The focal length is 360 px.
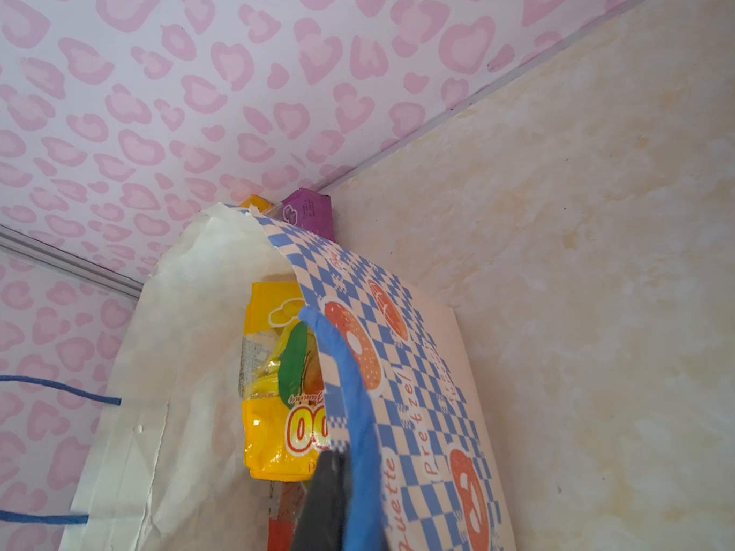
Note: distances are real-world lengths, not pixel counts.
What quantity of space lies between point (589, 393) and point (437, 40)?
1.410 feet

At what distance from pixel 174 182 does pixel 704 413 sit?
746 millimetres

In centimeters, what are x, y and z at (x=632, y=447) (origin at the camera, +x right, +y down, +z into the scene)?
(20.4, 12.5, 30.1)

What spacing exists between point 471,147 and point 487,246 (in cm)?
14.6

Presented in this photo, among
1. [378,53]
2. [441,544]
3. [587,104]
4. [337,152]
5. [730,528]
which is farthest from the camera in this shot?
[337,152]

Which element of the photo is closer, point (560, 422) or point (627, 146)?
point (560, 422)

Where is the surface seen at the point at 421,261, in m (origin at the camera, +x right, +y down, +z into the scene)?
(0.067, -0.017, 0.472)

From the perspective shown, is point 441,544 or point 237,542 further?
point 237,542

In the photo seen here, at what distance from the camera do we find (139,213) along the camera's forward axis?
0.692 m

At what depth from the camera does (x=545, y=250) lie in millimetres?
393

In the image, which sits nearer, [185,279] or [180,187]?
[185,279]

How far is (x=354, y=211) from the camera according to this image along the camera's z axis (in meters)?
0.579

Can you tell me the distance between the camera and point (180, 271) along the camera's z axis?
0.973 feet

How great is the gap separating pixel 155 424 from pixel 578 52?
0.595m

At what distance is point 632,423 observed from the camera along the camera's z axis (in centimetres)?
30.6

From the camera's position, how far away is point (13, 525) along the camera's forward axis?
0.602 meters

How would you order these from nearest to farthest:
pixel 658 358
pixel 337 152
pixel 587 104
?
pixel 658 358 → pixel 587 104 → pixel 337 152

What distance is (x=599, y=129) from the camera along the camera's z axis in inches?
16.09

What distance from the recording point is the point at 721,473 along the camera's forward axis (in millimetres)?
273

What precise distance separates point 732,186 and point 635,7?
247mm

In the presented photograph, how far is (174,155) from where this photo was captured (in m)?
0.589

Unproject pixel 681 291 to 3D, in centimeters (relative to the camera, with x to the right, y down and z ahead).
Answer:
(25.7, 1.1, 32.1)

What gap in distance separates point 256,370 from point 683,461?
321 mm
